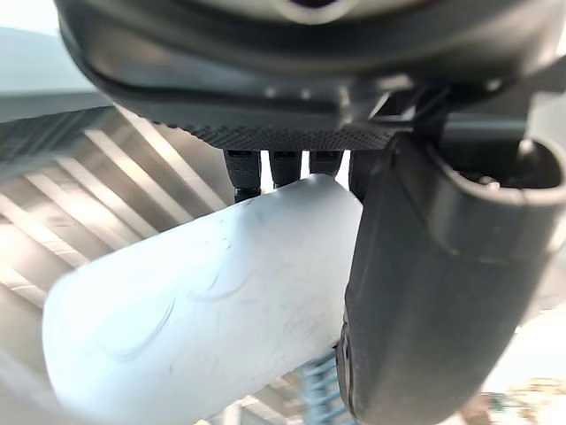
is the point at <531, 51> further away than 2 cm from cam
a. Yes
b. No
a.

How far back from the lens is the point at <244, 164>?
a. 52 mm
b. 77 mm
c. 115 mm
c.

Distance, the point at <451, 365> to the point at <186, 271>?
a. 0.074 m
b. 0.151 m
a.

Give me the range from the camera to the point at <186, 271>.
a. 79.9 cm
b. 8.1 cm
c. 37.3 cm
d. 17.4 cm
b.

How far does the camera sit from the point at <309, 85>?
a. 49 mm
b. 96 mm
a.

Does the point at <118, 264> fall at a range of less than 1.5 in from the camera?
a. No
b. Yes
a.

